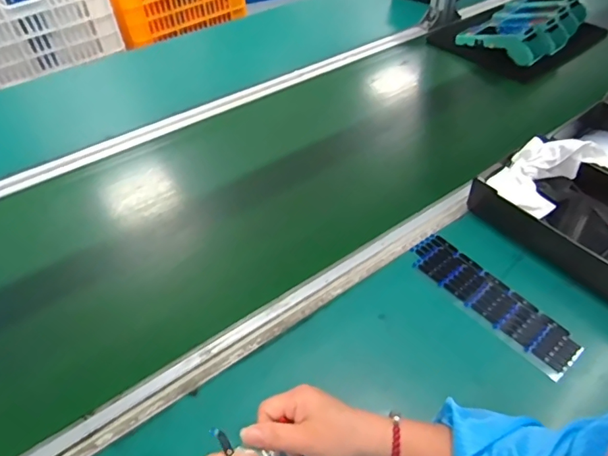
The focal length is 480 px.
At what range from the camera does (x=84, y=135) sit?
1229mm

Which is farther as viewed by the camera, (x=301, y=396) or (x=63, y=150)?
(x=63, y=150)

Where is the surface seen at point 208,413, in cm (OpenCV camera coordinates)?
(-9.6, 18.6, 48.7)

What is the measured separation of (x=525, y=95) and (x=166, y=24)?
4.137ft

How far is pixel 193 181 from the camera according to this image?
0.842m

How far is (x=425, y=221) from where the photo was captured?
0.657 m

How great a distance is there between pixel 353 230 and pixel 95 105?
78.8 centimetres

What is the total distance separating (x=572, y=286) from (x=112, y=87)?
1.171 meters

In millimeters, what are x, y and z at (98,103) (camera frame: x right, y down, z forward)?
(-531, -323, 1256)

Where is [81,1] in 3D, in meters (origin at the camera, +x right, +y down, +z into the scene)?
(-0.654, -0.665, 1.426)

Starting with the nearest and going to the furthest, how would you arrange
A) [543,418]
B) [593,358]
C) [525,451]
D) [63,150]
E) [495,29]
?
[525,451], [543,418], [593,358], [495,29], [63,150]

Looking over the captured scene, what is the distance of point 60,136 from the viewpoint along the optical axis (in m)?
1.196

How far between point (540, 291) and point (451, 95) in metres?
0.442

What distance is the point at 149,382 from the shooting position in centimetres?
51.6

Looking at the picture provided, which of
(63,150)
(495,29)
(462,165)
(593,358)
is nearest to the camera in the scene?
(593,358)

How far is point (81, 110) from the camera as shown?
1222mm

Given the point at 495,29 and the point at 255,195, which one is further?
the point at 495,29

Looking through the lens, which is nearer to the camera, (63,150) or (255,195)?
(255,195)

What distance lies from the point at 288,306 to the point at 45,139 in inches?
35.81

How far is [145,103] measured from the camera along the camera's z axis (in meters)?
1.331

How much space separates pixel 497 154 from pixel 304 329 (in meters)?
0.496

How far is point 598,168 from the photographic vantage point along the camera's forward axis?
0.664 m

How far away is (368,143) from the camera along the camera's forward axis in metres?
0.849
